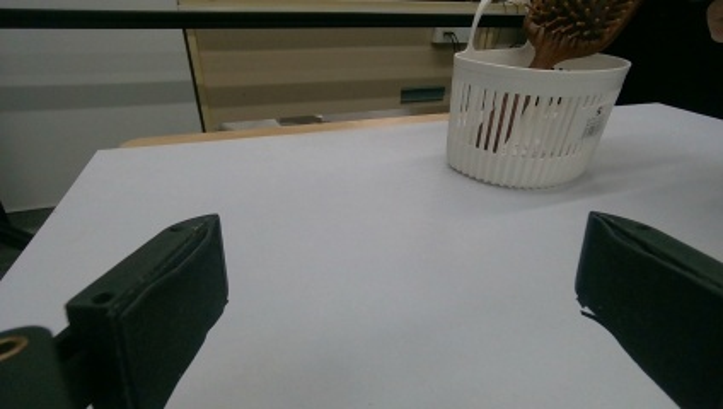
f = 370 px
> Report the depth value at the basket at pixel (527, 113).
29.0 cm
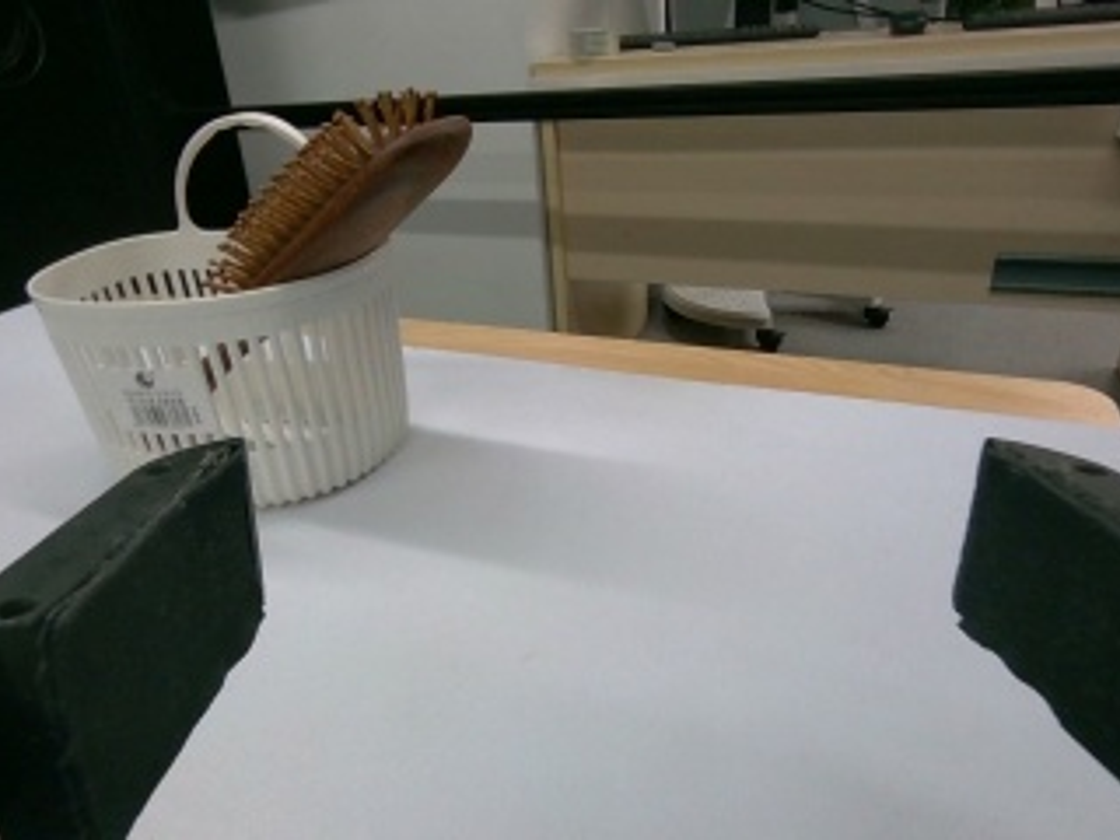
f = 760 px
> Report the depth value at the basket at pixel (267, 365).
30.6 cm
